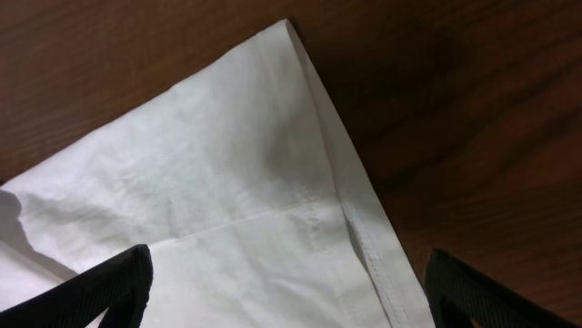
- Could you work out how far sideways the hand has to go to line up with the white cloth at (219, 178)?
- Close to 0.043 meters left.
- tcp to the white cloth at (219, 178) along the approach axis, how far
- Still 0.091 meters.
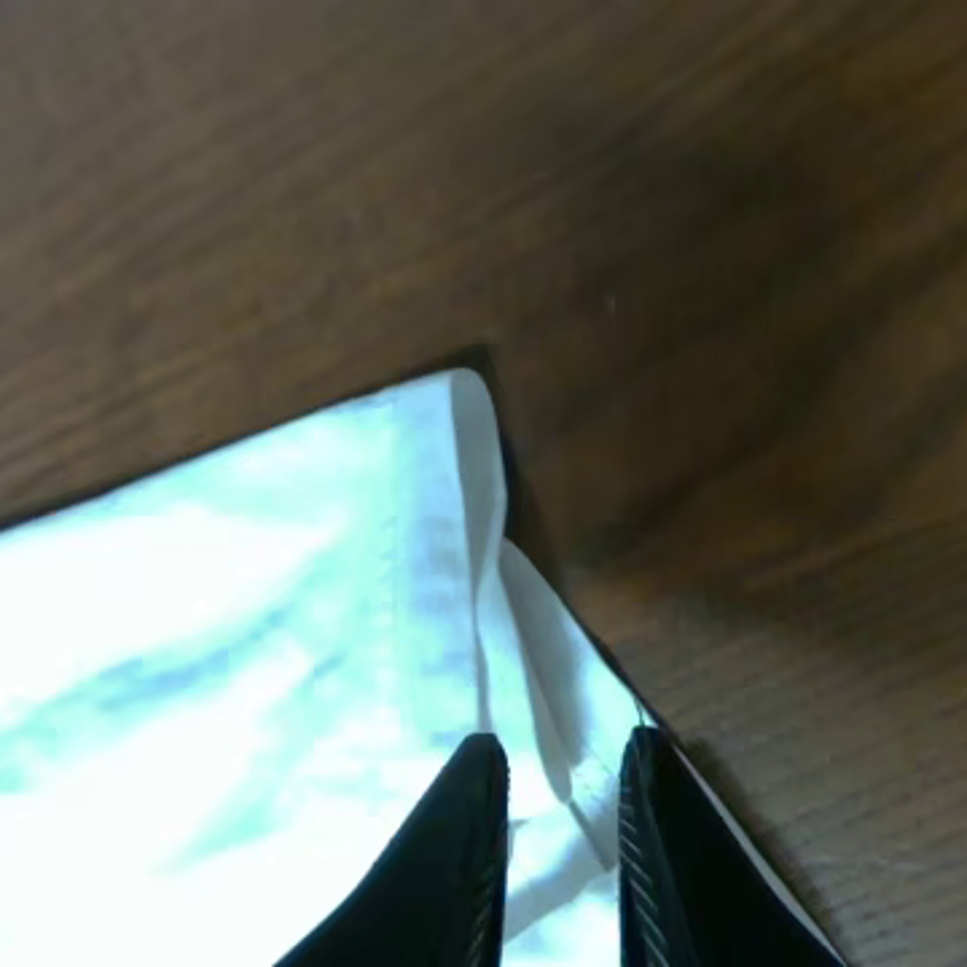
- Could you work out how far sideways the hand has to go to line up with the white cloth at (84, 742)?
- Close to 0.105 meters left.
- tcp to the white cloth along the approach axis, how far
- Still 0.076 meters.
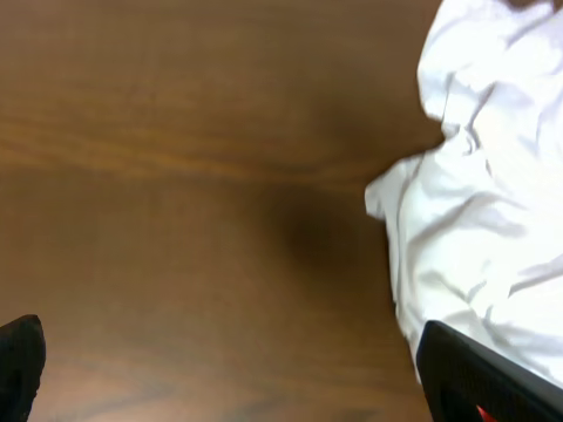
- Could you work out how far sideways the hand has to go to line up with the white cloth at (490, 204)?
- Close to 0.217 meters right.
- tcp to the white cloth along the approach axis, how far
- Still 0.221 meters.
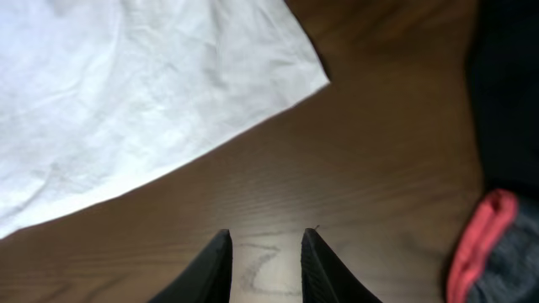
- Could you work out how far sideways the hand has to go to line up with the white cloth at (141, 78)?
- Close to 0.142 meters left.
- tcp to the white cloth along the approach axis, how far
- Still 0.237 meters.
